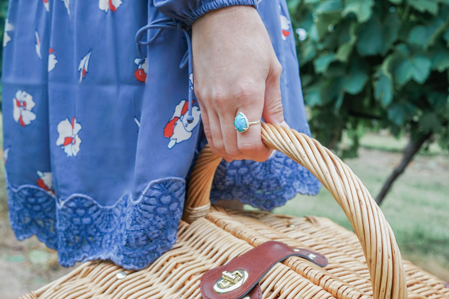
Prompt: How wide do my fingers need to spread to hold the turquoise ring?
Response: 2.3 cm.

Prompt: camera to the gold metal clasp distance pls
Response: 45.8 cm.

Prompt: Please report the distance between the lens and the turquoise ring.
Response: 42.9 cm.

